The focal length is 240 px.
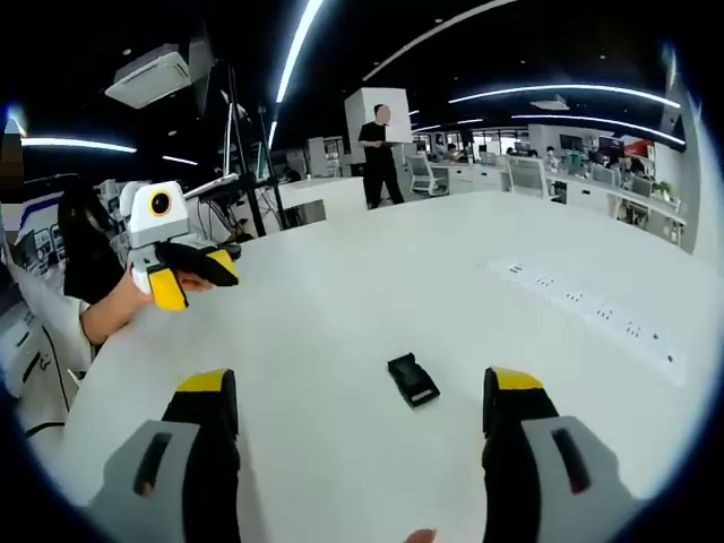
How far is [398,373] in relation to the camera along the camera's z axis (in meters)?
0.148

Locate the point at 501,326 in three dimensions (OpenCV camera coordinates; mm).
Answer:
(118, 46, 172)

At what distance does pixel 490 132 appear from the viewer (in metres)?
4.216

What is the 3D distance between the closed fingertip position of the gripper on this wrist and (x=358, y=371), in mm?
39

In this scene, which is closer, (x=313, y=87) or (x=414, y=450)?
(x=414, y=450)

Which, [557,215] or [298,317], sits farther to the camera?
[557,215]

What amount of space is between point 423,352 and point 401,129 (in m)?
5.271

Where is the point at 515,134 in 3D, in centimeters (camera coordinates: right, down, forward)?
(343.8, -307.6, 385.7)

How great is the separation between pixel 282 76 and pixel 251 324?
4.326 m

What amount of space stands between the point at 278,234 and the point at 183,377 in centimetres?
46.2

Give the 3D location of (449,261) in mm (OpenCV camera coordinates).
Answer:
(115, -13, 298)

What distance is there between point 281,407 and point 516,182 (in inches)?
98.48

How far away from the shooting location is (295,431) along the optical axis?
0.118 meters

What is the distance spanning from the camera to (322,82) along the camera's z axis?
3.569 meters

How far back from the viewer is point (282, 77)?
2826 mm

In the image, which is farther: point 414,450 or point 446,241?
point 446,241

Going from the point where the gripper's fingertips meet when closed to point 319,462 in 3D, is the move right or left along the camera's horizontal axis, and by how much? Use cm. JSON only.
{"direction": "left", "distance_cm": 3.4}

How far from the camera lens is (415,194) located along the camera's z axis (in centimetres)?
339.9

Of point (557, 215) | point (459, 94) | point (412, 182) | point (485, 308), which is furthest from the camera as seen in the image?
point (459, 94)

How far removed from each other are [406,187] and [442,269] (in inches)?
149.49

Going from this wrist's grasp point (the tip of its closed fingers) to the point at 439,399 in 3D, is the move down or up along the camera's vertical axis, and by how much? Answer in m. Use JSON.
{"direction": "down", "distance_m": 0.024}

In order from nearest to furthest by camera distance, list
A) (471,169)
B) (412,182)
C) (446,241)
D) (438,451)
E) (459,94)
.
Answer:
(438,451) < (446,241) < (471,169) < (412,182) < (459,94)

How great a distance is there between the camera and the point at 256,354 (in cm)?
18.7

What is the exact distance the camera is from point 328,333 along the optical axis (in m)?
0.204

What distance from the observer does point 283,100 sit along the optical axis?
396.6 centimetres

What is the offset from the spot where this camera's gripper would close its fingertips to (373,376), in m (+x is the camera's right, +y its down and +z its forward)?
(-0.003, 0.017, 0.026)

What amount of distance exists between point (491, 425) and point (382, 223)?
477 millimetres
